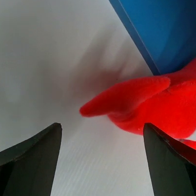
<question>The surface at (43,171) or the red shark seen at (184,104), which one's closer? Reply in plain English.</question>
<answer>the surface at (43,171)</answer>
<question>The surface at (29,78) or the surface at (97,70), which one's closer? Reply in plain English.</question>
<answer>the surface at (29,78)</answer>
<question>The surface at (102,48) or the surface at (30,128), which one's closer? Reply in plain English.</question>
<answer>the surface at (30,128)</answer>
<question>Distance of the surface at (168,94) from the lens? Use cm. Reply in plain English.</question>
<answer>Roughly 16.1 centimeters.</answer>
